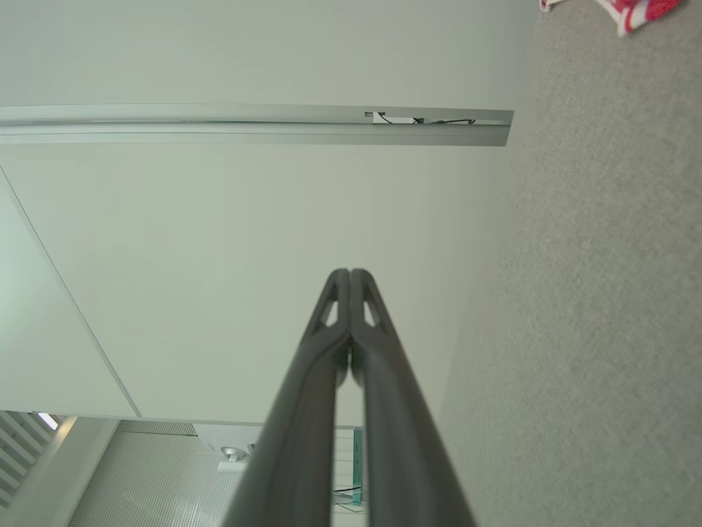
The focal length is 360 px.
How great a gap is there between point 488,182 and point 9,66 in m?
0.888

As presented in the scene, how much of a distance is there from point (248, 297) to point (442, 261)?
48.1cm

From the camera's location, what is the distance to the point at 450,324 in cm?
93.6

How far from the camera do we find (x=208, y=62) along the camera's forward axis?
583mm

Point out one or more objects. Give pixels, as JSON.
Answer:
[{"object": "garment", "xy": [626, 11]}]

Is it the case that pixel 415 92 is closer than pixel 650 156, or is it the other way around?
pixel 650 156

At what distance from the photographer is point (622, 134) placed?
18.2 centimetres

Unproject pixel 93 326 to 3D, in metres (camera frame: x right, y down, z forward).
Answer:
(-0.714, 0.175, 0.981)

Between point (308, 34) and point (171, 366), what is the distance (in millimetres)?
971

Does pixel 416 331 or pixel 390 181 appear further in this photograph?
pixel 416 331

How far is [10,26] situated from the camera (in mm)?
552

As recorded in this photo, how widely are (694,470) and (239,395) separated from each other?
118.4 cm

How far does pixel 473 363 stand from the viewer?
425 millimetres

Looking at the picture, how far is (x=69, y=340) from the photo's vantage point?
40.73 inches

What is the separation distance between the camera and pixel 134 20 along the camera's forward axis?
21.52 inches

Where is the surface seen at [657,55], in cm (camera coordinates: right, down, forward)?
(14.4, -9.8, 16.0)

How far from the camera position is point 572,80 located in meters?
0.233

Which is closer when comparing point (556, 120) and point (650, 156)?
point (650, 156)
